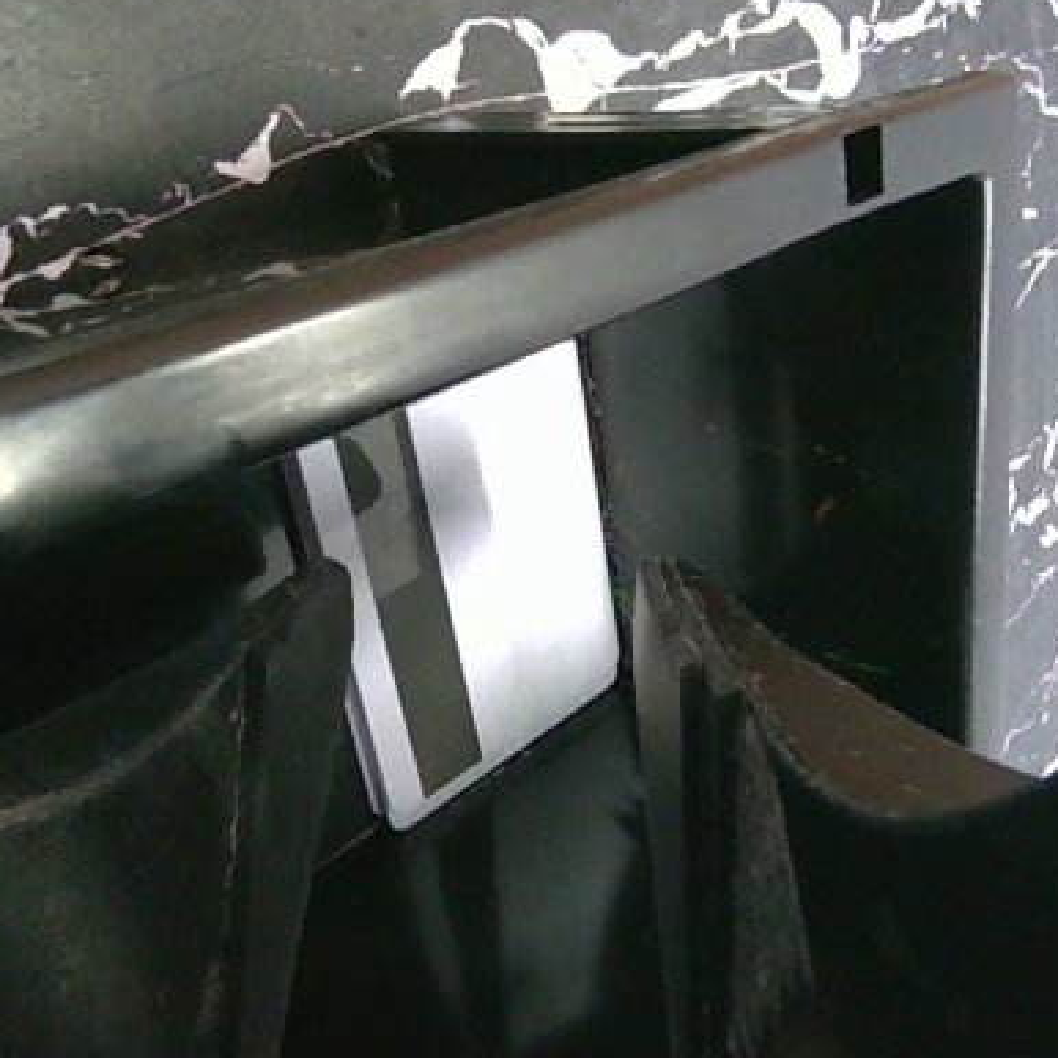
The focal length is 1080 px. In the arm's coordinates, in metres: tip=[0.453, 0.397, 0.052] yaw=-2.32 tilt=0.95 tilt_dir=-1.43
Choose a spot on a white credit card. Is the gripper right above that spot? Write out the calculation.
White credit card: at (459, 513)
Spot straight below the gripper: (395, 541)
Error right in the image ~ 0.013 m
Error up in the image ~ 0.002 m
Image right, in the arm's axes = (cos(yaw), sin(yaw)) = (cos(-2.32), sin(-2.32)) = (-0.681, -0.732)
Image up, in the arm's axes = (-sin(yaw), cos(yaw)) = (0.732, -0.681)
Move = error right * image right + error up * image up = 0.013 * (-0.681, -0.732) + 0.002 * (0.732, -0.681) = (-0.007, -0.011) m
Goal = tip + move = (0.453, 0.397) + (-0.007, -0.011) = (0.446, 0.386) m
Length of the move = sqrt((-0.007)**2 + (-0.011)**2) = 0.013 m
Lined up (within 0.02 m)? 0.013 < 0.02, so yes
